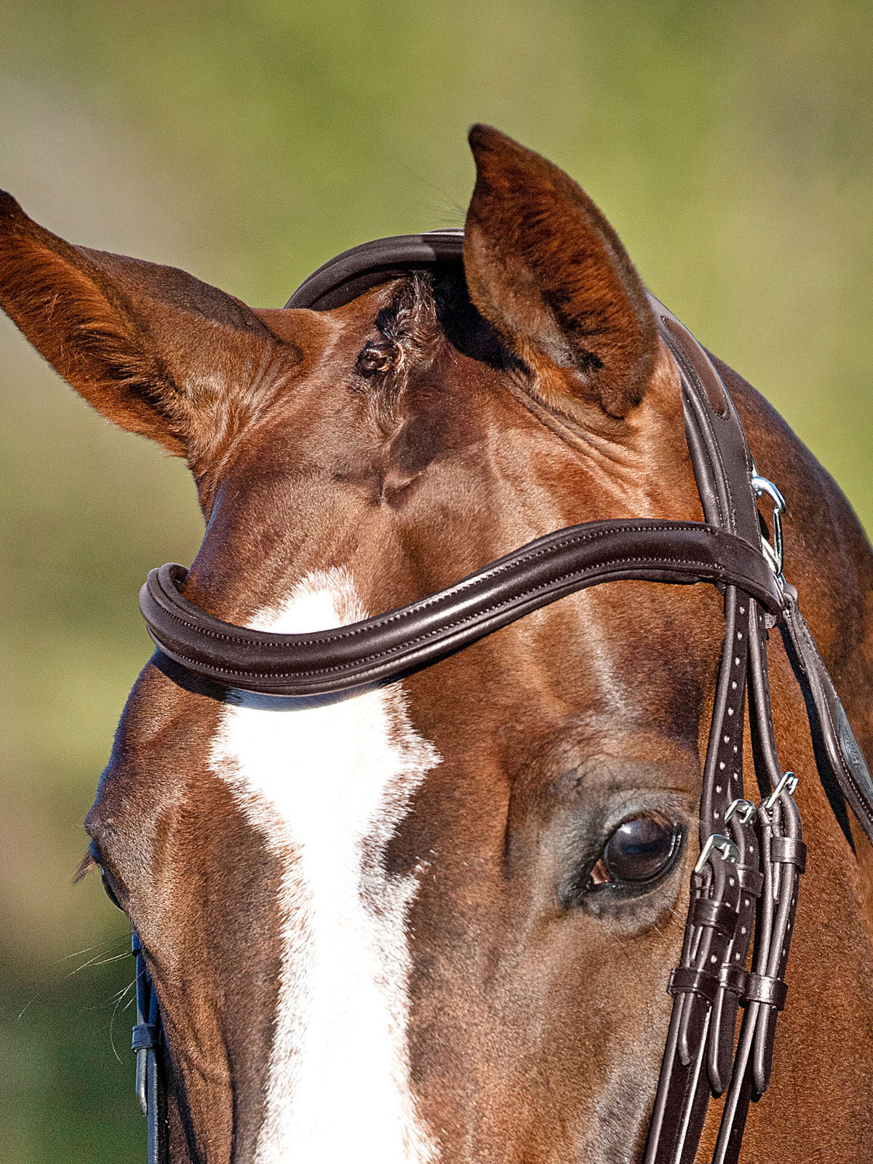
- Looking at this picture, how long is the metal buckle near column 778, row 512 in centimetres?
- The length of the metal buckle near column 778, row 512 is about 5.2 cm.
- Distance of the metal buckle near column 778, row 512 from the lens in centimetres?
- From where the picture was taken, the metal buckle near column 778, row 512 is about 77.3 cm away.
